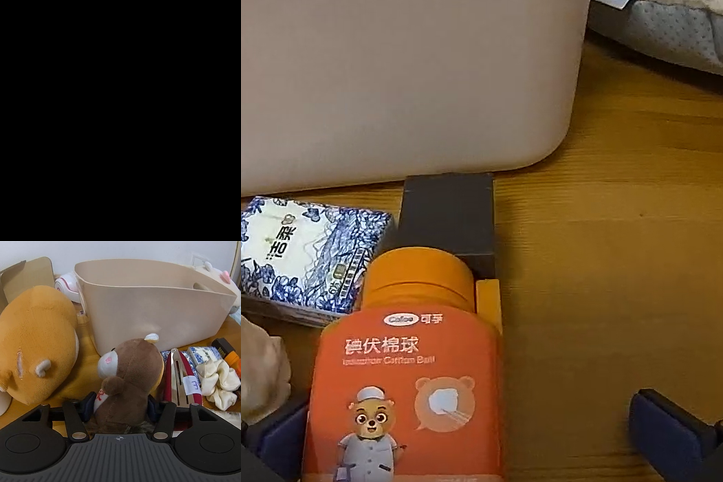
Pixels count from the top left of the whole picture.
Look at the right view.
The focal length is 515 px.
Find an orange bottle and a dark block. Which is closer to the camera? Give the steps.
Orange bottle: pixel (409, 394), depth: about 11.6 cm
Dark block: pixel (450, 215), depth: about 16.8 cm
Comparison: 11.6 < 16.8
Answer: orange bottle
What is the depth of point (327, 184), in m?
0.21
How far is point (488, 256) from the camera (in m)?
0.16
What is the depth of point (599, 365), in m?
0.17
